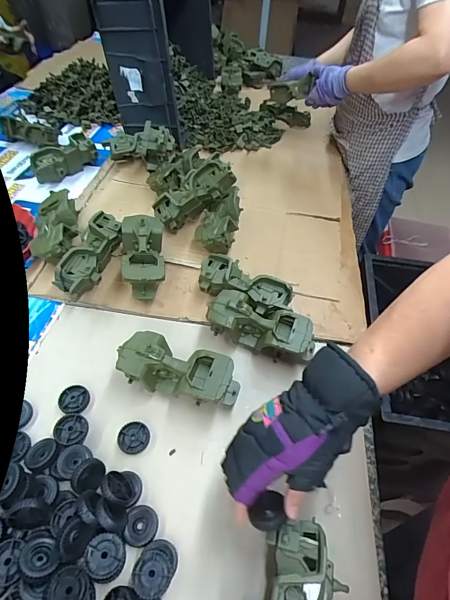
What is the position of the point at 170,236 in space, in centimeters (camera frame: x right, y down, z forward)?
(-12.2, -14.2, 79.9)

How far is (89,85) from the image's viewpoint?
1.25m

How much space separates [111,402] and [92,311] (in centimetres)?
19.7

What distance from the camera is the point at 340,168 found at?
3.466ft

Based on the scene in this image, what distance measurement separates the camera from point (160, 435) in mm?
518

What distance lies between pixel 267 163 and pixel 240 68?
0.63 metres

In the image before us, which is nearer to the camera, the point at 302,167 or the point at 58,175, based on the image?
the point at 58,175

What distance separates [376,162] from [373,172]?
2.7 centimetres

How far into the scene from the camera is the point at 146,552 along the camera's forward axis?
0.42 m

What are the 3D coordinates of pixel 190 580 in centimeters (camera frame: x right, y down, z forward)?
(-4.0, 33.0, 41.9)

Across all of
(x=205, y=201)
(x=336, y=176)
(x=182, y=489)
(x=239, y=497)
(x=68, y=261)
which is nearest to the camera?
(x=239, y=497)

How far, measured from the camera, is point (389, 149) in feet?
3.14

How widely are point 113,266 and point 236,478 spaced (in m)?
0.51

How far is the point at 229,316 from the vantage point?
584 mm

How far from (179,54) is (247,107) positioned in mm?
324

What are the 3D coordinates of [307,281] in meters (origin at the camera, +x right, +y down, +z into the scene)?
(0.170, -0.037, 0.734)

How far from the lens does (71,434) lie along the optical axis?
50.0 cm

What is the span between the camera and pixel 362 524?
0.47 metres

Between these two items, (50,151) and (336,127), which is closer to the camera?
(50,151)

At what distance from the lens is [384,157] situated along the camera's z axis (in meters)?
0.97

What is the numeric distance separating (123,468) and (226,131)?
95.0cm

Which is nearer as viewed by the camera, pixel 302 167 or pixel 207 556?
pixel 207 556

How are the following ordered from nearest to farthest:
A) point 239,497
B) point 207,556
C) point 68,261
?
1. point 239,497
2. point 207,556
3. point 68,261
